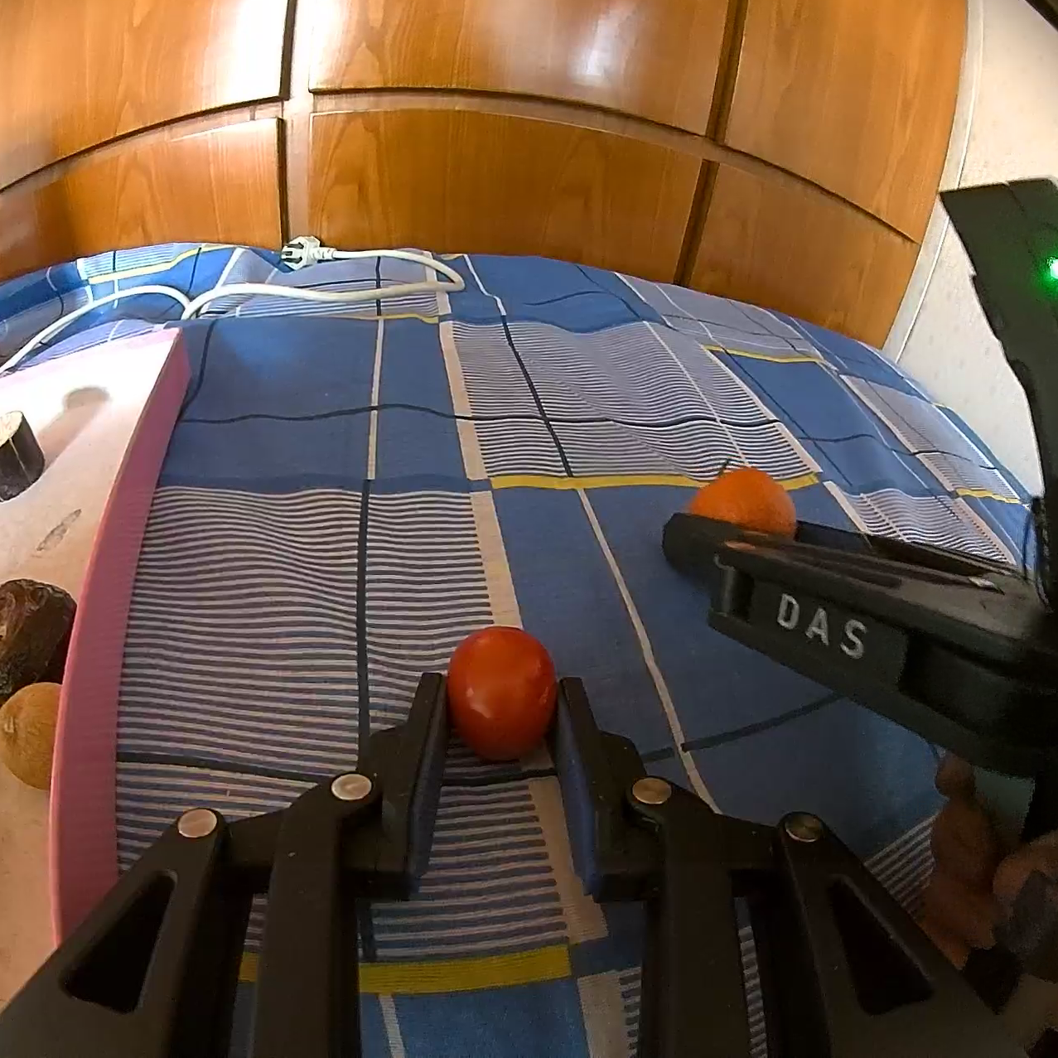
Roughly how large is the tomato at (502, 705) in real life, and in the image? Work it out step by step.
True span ≈ 3.0 cm
Endpoints: (502, 626), (502, 760)
Apparent span = 760 - 626 = 134 px
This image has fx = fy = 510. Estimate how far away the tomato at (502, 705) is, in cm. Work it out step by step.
Depth = focal length × true span / apparent span = 510 × 3.0 / 134 = 11.4 cm
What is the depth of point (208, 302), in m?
0.23
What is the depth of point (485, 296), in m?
0.31
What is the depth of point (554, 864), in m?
0.09
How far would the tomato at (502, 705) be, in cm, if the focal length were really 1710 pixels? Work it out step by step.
Depth = focal length × true span / apparent span = 1710 × 3.0 / 134 = 38.3 cm
